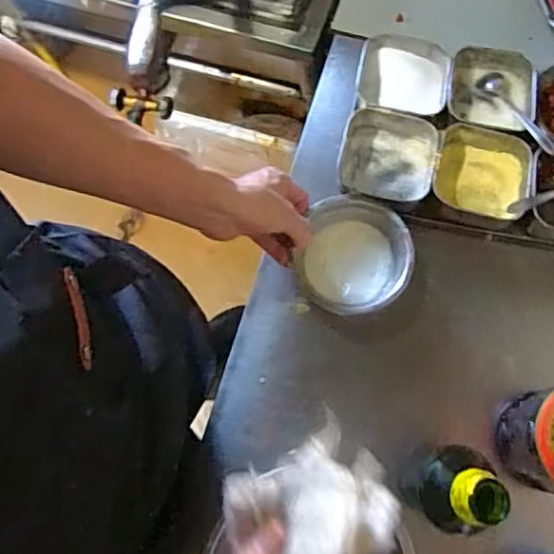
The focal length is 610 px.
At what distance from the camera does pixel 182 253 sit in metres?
0.756

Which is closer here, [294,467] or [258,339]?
[294,467]

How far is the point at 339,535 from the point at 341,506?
0.054ft

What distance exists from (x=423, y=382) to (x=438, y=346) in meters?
0.042

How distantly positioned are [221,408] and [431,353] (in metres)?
0.229

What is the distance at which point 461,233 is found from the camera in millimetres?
704

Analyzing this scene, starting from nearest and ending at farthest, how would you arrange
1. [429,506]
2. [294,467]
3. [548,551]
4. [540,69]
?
[294,467], [429,506], [548,551], [540,69]

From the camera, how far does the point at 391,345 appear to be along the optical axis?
68.1cm

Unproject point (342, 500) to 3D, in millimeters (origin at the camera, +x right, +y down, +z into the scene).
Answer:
(43, 130, 388)

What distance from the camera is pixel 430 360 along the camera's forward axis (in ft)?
2.192

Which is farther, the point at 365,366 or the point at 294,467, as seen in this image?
the point at 365,366

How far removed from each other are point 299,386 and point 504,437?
21.3 centimetres

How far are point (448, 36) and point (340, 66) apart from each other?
0.503 feet

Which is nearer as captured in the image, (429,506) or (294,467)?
(294,467)

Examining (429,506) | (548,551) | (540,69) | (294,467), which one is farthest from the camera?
(540,69)

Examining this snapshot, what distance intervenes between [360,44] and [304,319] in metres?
0.365

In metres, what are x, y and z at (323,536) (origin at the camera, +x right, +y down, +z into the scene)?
(0.031, 0.145, 0.378)

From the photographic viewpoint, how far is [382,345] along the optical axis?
684 millimetres

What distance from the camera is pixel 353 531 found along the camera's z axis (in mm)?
373

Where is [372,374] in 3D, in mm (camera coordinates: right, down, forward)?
(109, 101, 675)

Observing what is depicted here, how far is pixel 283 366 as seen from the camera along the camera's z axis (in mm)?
687

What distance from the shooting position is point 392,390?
2.186 ft

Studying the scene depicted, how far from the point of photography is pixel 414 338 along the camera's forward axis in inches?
26.69
